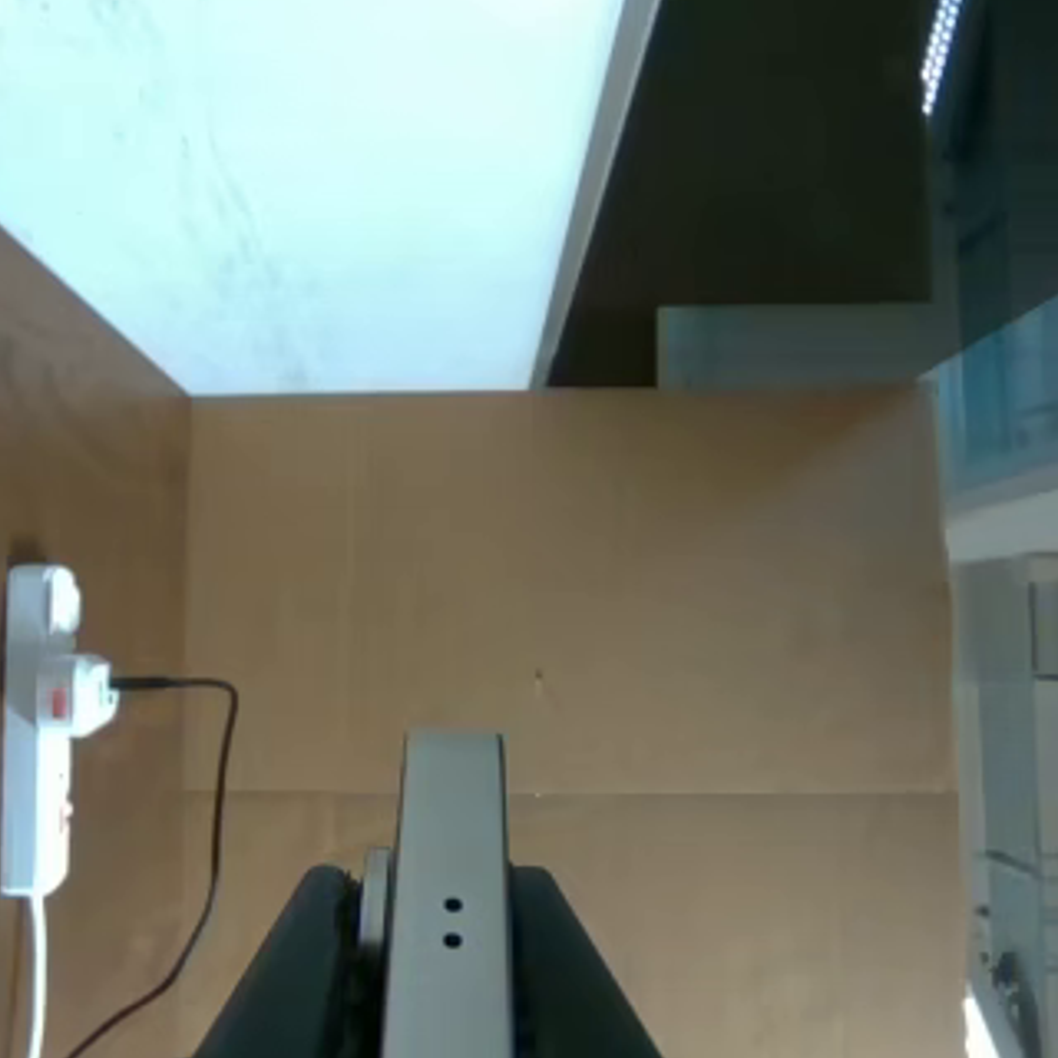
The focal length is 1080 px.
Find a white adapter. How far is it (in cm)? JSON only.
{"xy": [57, 695], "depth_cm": 65.8}
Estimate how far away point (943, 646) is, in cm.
105.4
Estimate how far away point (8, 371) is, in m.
0.688
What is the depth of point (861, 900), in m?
1.035
